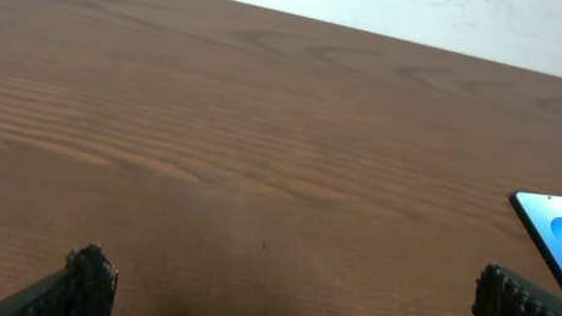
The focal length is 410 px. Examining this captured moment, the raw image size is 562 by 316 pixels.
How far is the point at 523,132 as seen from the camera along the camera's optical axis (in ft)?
1.516

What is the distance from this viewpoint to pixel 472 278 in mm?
289

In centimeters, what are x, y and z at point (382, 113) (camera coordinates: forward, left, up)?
(42.7, -10.7, 4.7)

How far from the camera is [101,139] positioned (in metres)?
0.317

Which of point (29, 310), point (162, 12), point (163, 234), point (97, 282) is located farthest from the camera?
point (162, 12)

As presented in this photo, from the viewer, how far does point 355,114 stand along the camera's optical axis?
416 mm

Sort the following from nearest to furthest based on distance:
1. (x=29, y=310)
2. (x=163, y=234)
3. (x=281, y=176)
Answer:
(x=29, y=310), (x=163, y=234), (x=281, y=176)

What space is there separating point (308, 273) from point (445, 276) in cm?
10.0

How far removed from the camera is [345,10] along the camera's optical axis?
1.862 feet

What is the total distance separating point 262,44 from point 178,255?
303mm

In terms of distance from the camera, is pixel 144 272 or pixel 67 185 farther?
pixel 67 185

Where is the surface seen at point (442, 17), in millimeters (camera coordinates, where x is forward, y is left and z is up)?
(565, -229, 200)

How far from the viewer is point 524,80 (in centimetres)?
57.3

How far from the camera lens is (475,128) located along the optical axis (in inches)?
17.50

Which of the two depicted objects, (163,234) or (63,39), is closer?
(163,234)

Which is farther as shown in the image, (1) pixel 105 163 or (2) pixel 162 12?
(2) pixel 162 12

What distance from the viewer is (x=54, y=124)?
1.047 ft

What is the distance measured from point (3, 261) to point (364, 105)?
334 millimetres

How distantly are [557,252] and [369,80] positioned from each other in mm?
257

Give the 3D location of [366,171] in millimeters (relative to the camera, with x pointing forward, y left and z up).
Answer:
(353, -74, -11)

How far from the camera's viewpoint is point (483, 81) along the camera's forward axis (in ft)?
1.769

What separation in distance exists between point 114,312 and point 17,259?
0.214 ft
